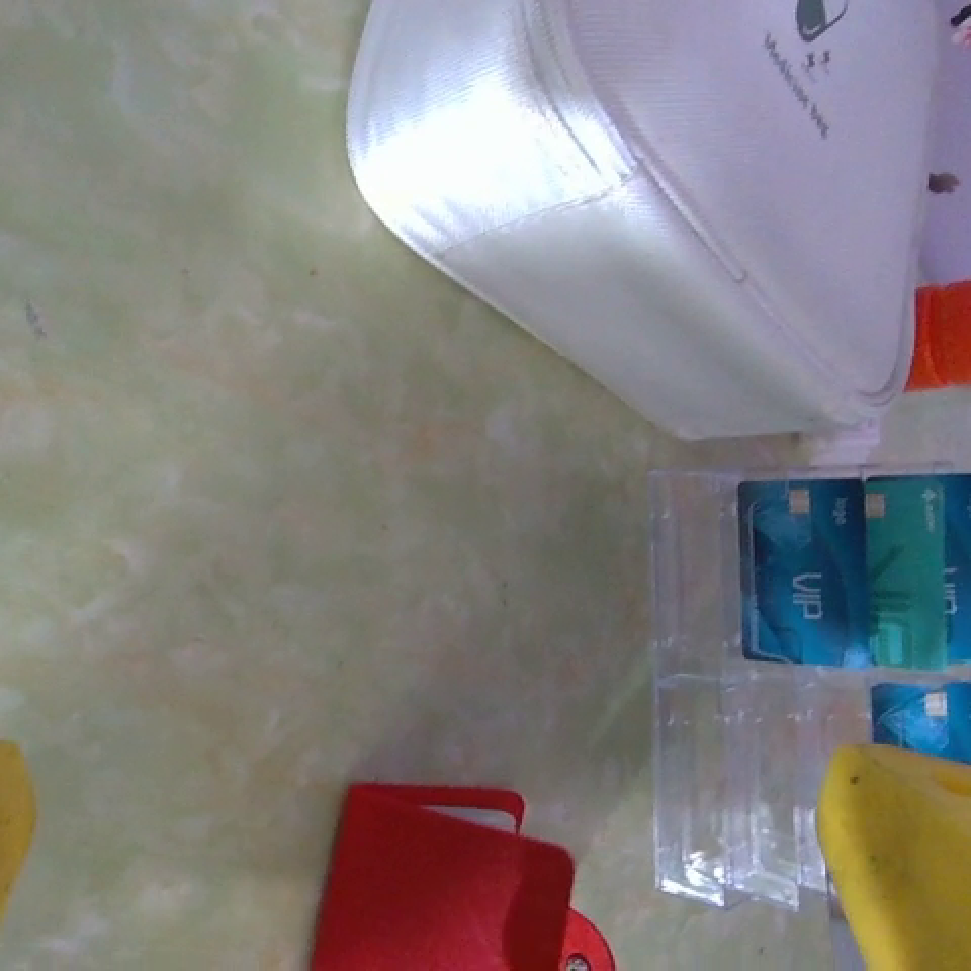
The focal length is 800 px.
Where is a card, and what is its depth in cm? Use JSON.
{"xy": [802, 524], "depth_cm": 36.7}
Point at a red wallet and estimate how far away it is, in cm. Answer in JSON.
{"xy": [437, 889], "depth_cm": 23.8}
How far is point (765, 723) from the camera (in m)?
0.378
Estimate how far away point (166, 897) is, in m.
0.218
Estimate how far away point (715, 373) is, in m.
0.309
